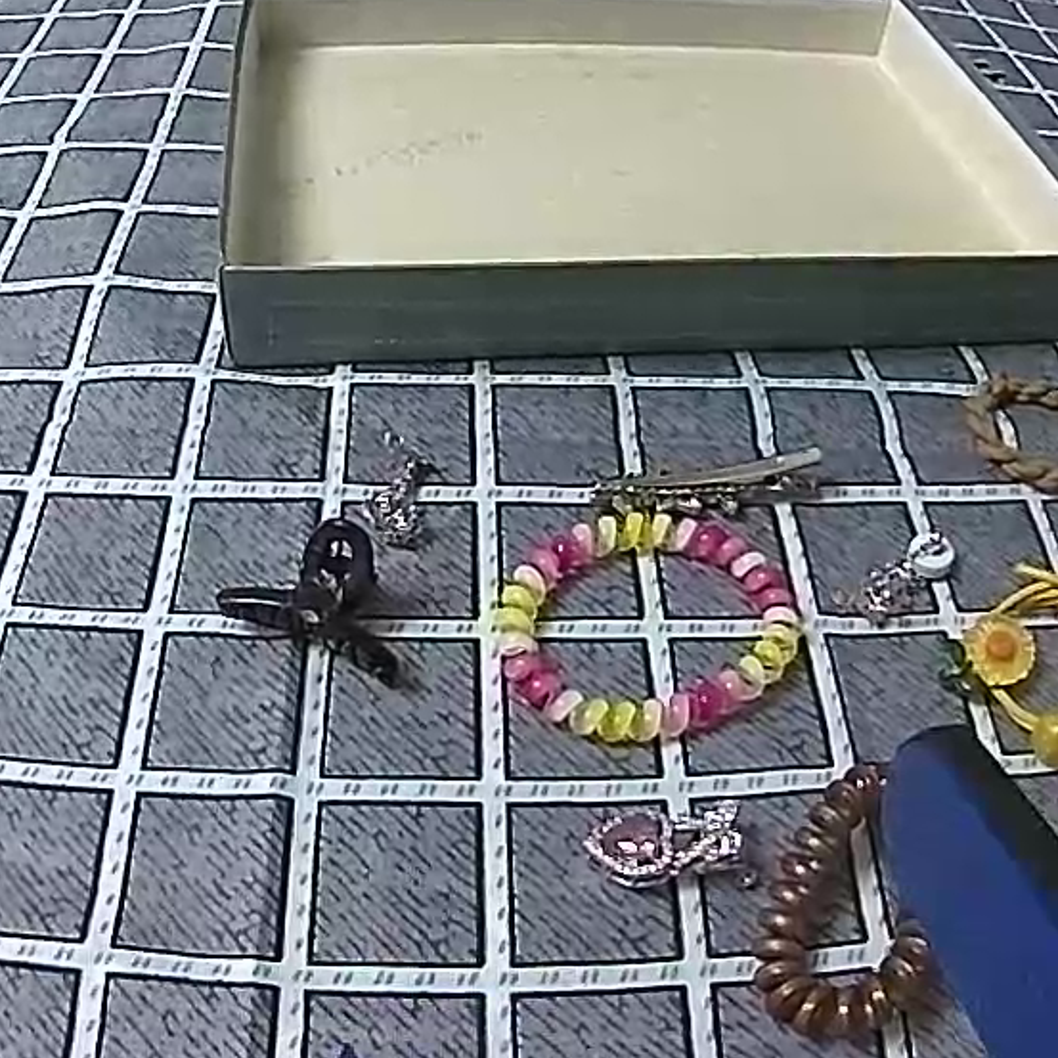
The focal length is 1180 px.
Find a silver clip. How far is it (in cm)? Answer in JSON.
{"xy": [771, 477], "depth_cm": 30.0}
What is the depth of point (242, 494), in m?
0.302
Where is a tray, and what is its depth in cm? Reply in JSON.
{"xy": [463, 167], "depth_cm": 41.2}
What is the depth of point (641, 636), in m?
0.269
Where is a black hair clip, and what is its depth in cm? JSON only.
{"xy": [335, 590], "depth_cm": 26.5}
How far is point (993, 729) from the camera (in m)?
0.245
